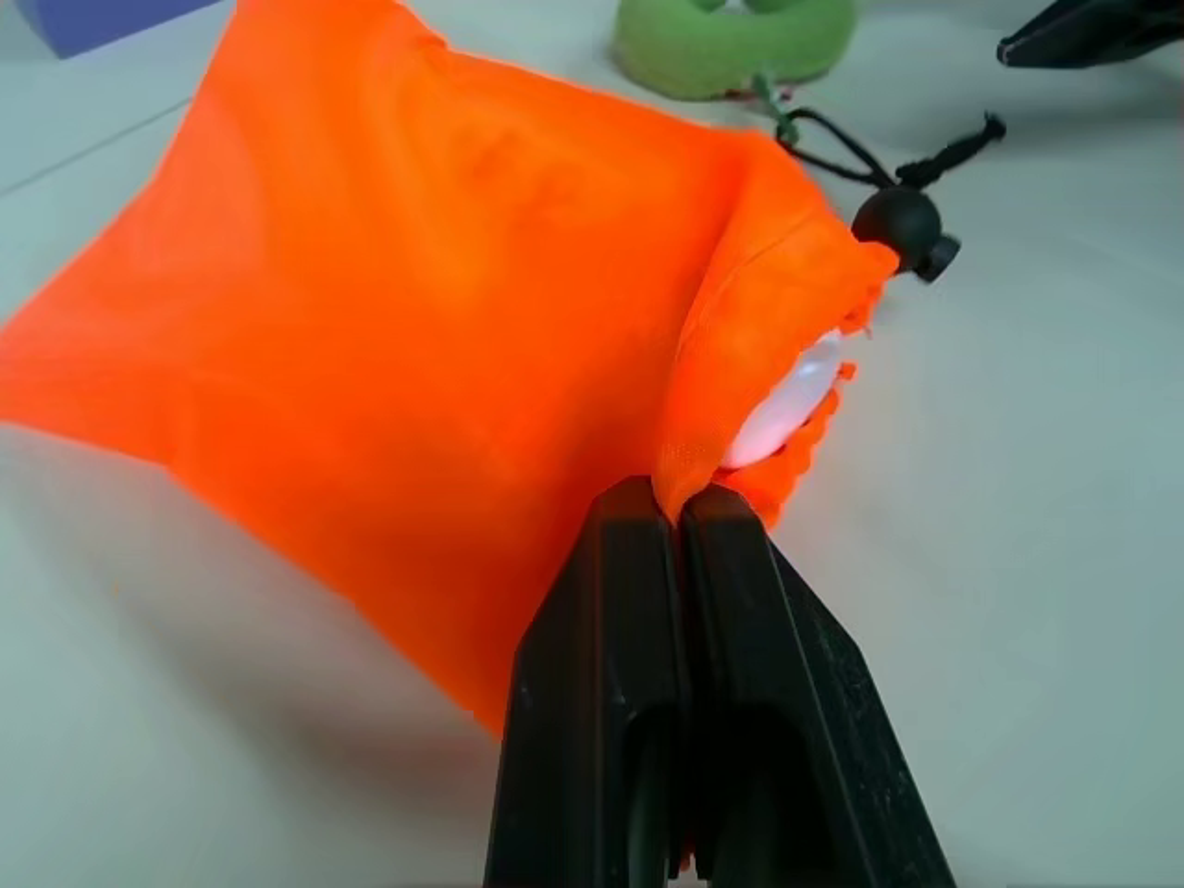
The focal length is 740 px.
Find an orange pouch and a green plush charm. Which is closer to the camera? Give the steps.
Orange pouch: pixel (426, 195), depth ≈ 16.0 cm
Green plush charm: pixel (692, 50), depth ≈ 22.9 cm
Comparison: 16.0 < 22.9
Closer: orange pouch
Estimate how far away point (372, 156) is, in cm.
16.4
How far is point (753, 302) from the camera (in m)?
0.092
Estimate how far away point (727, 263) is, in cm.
10.0
